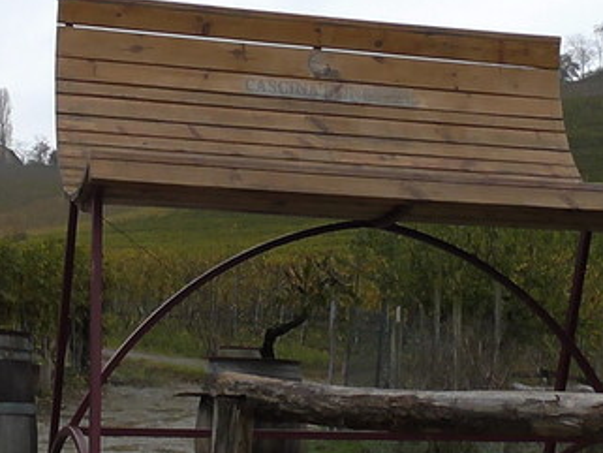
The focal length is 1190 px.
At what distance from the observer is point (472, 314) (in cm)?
1662

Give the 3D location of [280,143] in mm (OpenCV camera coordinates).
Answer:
(-107, -423, 6113)

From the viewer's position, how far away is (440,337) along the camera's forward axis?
519 inches

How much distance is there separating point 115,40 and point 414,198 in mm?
2017

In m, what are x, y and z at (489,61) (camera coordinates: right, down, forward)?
(1.06, -0.94, 6.91)

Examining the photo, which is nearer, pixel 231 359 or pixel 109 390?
pixel 231 359

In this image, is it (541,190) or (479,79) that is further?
(479,79)

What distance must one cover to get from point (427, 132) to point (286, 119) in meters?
0.80

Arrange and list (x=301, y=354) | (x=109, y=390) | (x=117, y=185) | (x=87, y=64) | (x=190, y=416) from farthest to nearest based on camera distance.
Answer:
(x=301, y=354), (x=109, y=390), (x=190, y=416), (x=87, y=64), (x=117, y=185)

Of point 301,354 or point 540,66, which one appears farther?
point 301,354

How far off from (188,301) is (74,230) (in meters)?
24.5

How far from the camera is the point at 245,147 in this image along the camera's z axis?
600cm

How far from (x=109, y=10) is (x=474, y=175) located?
2.09 meters

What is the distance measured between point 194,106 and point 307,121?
0.61 m

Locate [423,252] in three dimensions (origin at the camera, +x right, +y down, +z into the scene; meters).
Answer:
(1.61, 0.35, 15.99)

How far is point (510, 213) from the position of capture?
5.64 metres

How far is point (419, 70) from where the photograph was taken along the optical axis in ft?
22.2

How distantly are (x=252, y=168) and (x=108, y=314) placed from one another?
24.0 metres

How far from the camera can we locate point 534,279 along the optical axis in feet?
50.5

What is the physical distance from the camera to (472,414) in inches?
158

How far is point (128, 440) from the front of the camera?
42.3ft

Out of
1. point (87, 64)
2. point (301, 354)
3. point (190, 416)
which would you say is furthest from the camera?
point (301, 354)

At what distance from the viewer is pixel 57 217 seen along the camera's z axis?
49.5 meters
